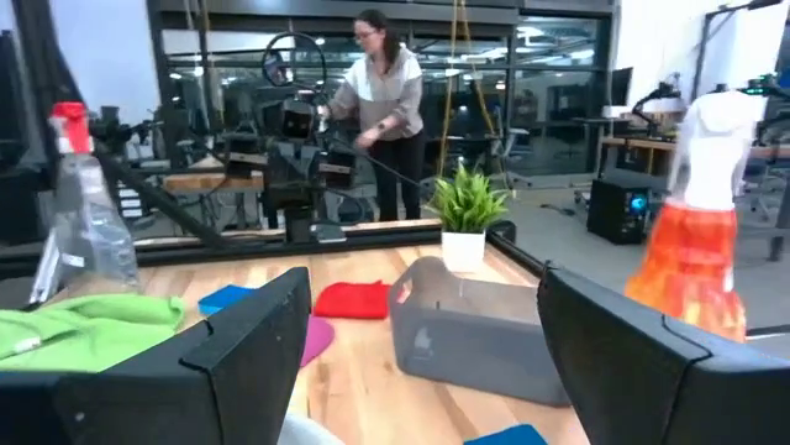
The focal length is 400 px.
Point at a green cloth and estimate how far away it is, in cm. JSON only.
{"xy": [89, 331], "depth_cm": 45.2}
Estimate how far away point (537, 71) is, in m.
4.91
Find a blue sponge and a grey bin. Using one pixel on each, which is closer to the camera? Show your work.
Blue sponge: pixel (206, 303), depth: about 53.3 cm
Grey bin: pixel (467, 333), depth: about 37.0 cm
Depths: 37.0 < 53.3
Answer: grey bin
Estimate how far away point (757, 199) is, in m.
3.15
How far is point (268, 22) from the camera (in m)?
3.56
